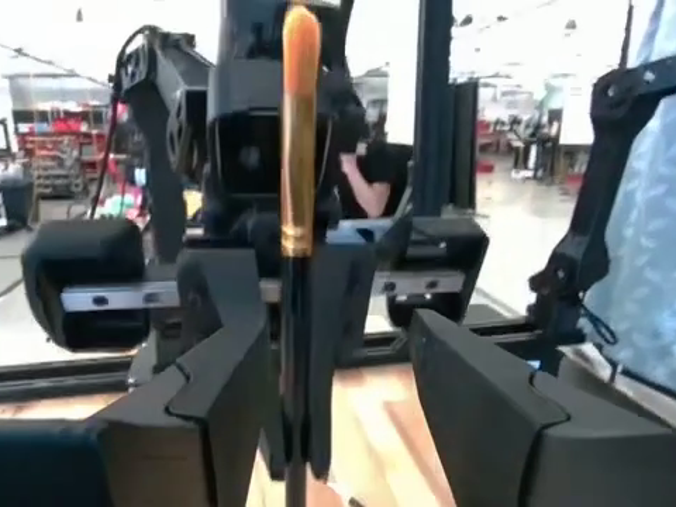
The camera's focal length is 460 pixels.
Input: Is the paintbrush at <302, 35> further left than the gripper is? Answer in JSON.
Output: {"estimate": true}
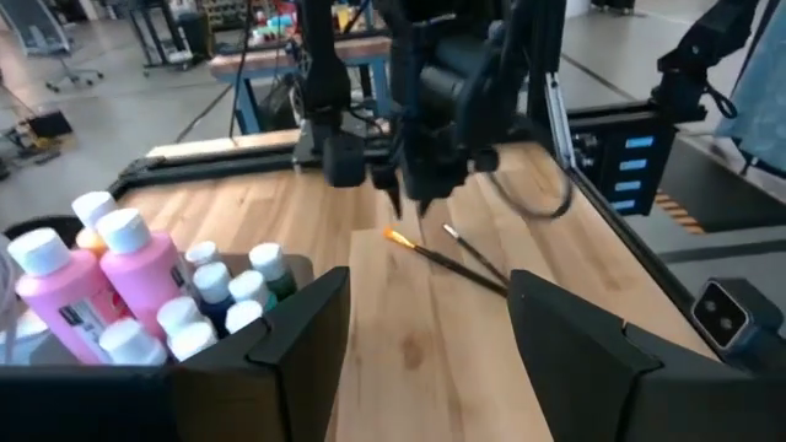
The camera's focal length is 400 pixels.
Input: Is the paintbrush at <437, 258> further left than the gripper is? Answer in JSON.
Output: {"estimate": false}
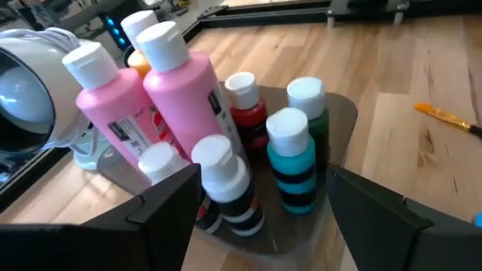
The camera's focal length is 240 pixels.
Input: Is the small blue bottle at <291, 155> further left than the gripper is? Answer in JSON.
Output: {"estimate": false}
